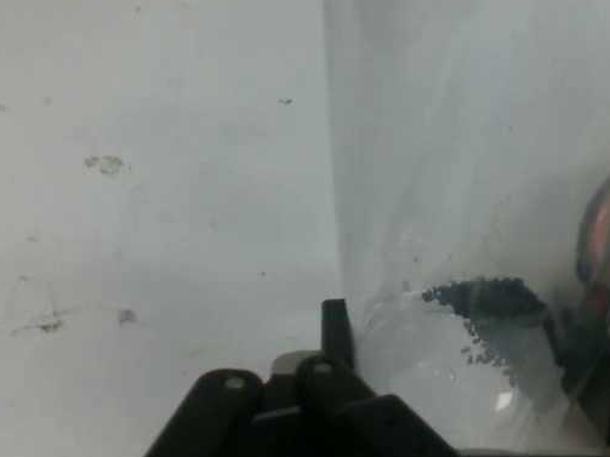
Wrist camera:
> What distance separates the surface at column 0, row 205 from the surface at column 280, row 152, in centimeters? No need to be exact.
Roughly 15 cm.
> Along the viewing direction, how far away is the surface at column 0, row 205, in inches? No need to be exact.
Roughly 15 in.
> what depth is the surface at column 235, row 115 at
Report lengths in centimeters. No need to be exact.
Roughly 41 cm.
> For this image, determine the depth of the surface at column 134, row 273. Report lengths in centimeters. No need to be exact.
Roughly 36 cm.
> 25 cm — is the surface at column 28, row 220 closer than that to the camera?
No.
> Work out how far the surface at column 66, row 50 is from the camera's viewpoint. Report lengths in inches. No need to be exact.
Roughly 18 in.
